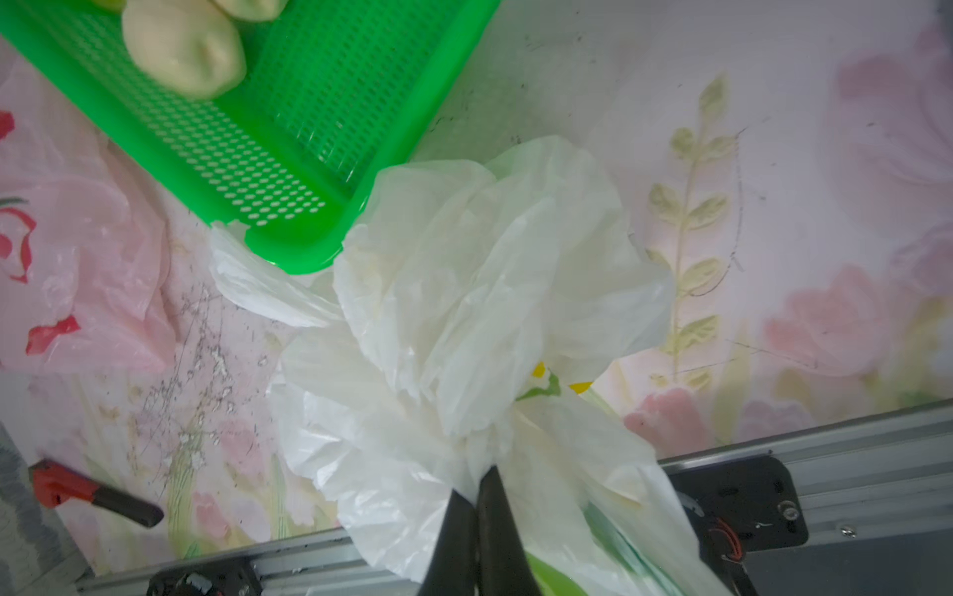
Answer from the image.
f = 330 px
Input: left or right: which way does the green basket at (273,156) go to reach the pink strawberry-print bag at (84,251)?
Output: Left
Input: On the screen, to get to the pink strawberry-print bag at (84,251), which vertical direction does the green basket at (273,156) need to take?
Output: Down
